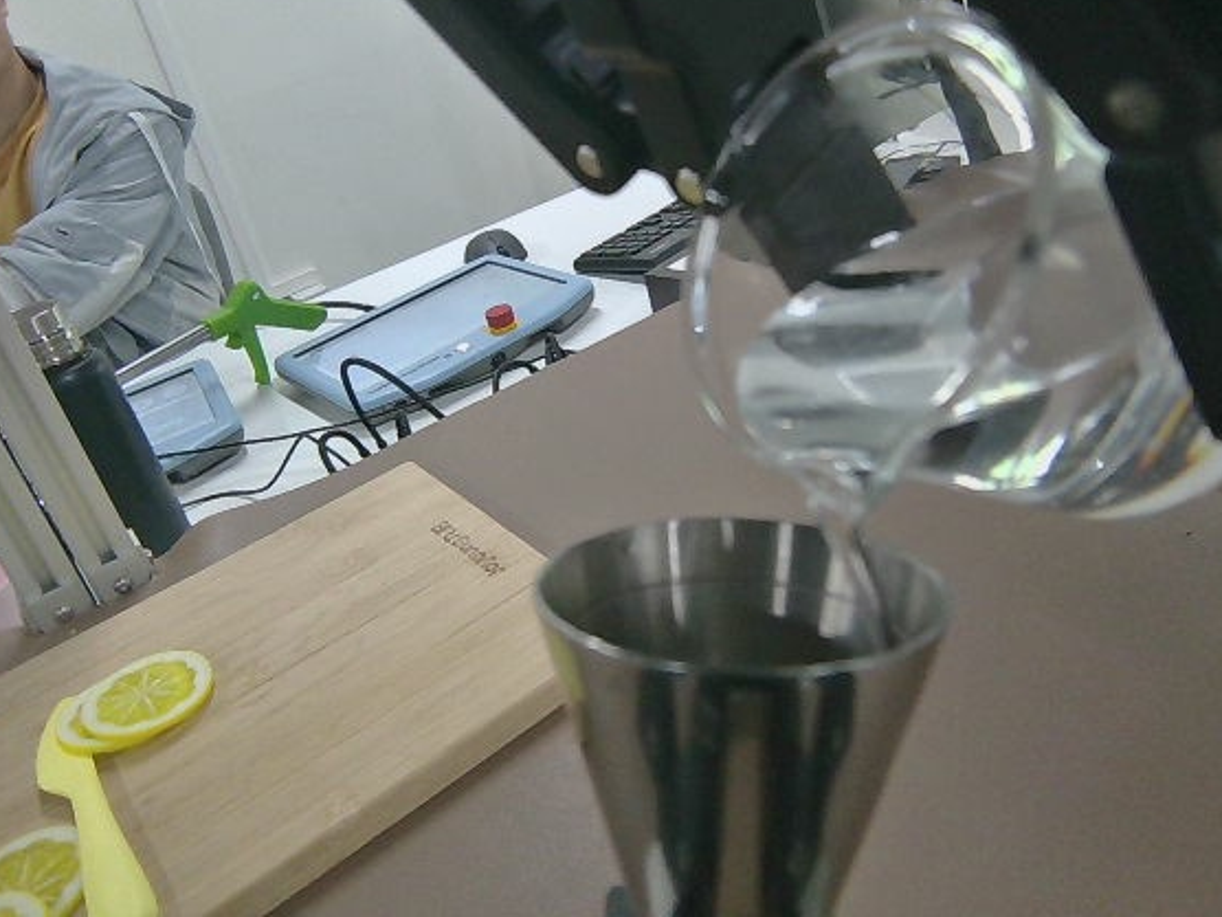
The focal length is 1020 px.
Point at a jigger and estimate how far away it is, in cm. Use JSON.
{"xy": [741, 685], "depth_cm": 9.5}
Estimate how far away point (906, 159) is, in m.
0.116
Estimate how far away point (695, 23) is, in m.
0.123
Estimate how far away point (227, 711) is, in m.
0.465
